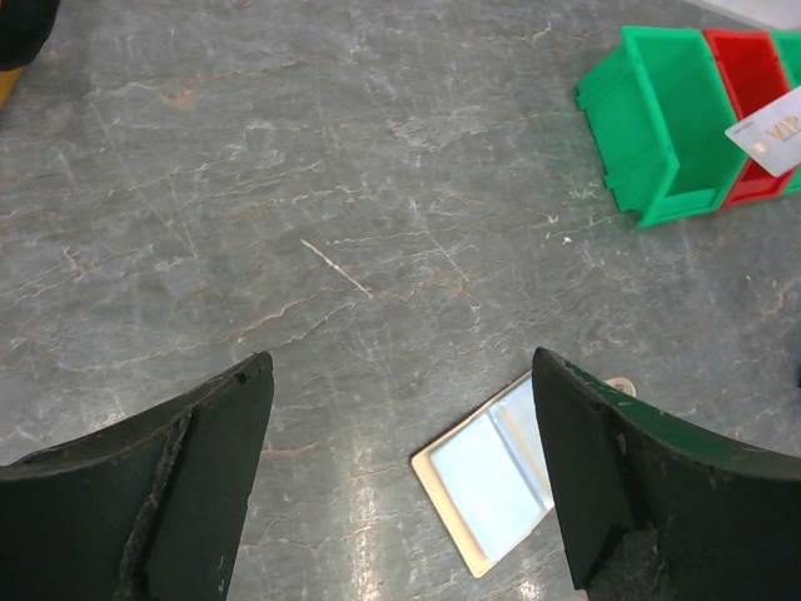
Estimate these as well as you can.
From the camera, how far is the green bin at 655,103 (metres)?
Roughly 0.442 metres.
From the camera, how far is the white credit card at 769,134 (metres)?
Roughly 0.391 metres.
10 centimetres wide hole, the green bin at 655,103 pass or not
No.
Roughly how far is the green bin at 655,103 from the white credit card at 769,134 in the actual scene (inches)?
The distance is about 3.8 inches.
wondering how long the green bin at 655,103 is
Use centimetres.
Looks like 19.4 centimetres.
